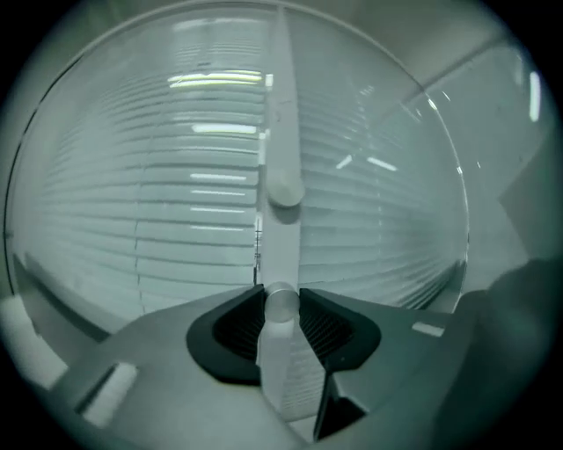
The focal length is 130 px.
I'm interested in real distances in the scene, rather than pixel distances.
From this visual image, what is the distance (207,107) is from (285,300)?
0.755 feet

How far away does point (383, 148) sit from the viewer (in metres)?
0.186

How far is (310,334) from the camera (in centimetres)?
7.6

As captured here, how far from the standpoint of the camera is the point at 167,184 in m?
0.112

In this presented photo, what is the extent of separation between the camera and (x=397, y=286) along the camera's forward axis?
18.0 cm

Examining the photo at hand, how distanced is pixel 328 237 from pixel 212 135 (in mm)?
178

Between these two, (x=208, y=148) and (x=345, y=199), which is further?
(x=345, y=199)

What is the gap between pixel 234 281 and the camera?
0.122m

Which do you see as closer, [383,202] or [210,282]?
[210,282]

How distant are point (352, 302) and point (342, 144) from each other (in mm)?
190

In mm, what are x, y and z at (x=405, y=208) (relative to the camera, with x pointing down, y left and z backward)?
(-26, -227, -192)

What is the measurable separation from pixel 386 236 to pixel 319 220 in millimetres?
124

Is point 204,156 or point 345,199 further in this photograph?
point 345,199

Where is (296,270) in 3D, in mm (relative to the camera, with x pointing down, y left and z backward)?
(42, -13, -113)

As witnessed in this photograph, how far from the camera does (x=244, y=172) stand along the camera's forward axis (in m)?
0.133

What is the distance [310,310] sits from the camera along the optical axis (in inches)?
3.25

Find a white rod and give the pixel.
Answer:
(278, 352)

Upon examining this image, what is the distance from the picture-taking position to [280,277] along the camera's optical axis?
0.358ft
